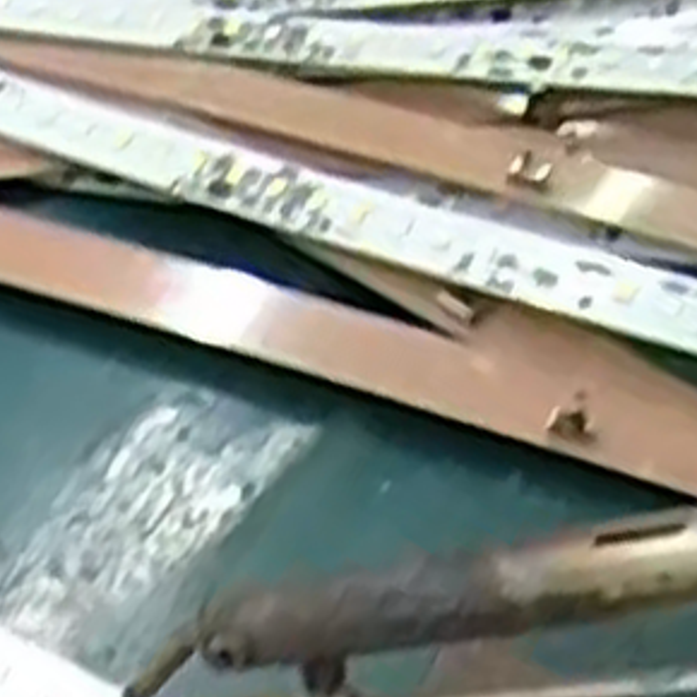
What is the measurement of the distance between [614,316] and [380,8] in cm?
11.2

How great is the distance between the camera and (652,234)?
0.374 metres

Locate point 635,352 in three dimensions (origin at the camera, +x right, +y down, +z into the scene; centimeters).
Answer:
(5.9, 0.0, 36.3)

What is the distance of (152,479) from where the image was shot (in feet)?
1.179

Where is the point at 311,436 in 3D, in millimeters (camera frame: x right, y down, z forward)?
(-8, 18, 366)

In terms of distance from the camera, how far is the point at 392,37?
410 millimetres

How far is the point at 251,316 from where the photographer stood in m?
0.368

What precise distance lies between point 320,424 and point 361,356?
17 millimetres

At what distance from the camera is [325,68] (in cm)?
40.3

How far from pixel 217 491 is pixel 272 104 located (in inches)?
3.76

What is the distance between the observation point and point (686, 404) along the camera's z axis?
0.364m

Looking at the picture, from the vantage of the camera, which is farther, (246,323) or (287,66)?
(287,66)

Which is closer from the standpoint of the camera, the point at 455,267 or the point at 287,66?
the point at 455,267

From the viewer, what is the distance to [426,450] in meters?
0.363

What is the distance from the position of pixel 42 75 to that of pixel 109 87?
1.8cm

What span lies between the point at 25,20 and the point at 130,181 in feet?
0.197

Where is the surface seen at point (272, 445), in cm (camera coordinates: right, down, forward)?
(-1.6, 2.0, 36.5)

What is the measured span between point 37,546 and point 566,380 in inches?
4.50

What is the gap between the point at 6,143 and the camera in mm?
400

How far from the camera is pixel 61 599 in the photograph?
344 millimetres
